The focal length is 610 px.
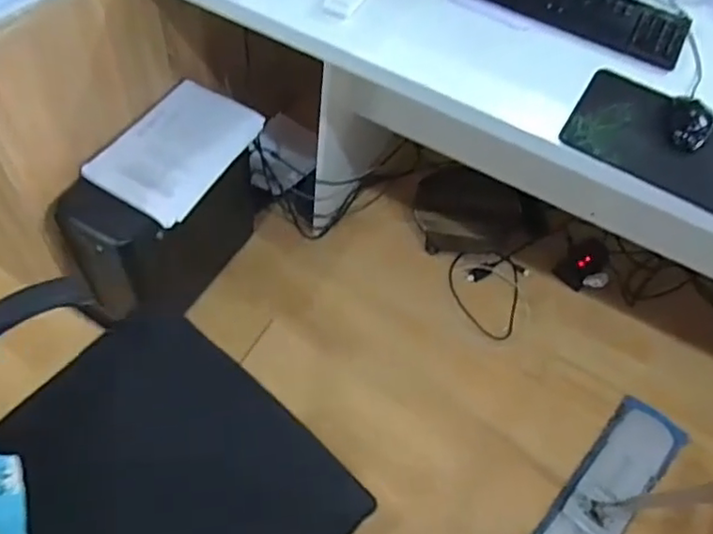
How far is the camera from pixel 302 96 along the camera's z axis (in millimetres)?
1785

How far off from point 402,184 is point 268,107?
0.486 m

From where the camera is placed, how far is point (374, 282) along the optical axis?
1559 mm

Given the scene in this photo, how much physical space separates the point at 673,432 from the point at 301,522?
0.972m

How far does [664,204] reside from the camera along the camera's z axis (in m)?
0.871

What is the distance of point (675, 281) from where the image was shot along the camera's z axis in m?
1.610

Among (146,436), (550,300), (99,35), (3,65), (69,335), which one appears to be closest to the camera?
(146,436)

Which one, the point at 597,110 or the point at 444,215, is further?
the point at 444,215

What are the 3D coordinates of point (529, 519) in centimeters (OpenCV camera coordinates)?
(35.1, 51.4, 126.9)

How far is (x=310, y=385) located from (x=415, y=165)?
26.30 inches

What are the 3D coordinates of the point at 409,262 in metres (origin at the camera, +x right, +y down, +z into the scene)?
(0.135, -0.013, 1.591)

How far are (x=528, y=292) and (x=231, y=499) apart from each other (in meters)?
0.976

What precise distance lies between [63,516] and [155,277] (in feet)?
1.564

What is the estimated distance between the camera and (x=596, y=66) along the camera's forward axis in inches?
37.14

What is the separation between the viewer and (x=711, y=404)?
5.052 feet

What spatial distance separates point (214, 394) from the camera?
2.819ft

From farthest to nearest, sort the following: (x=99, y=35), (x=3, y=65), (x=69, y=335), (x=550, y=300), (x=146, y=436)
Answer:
(x=550, y=300), (x=69, y=335), (x=99, y=35), (x=3, y=65), (x=146, y=436)

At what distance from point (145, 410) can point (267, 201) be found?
2.830ft

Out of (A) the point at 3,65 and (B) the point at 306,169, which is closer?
(A) the point at 3,65

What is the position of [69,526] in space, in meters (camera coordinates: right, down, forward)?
(-0.372, 0.336, 0.791)

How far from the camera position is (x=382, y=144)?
1.523 metres

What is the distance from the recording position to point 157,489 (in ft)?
2.617
